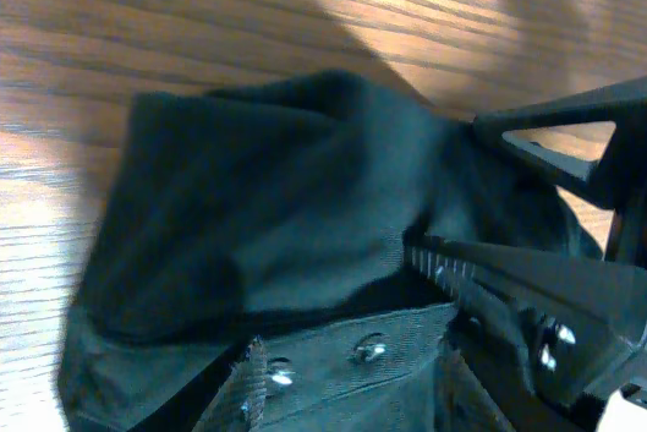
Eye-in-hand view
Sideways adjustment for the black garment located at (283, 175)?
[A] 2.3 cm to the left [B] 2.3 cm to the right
[A] 2.3 cm to the left
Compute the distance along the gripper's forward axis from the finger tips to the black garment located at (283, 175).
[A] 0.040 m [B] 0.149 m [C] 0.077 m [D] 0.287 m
[C] 0.077 m
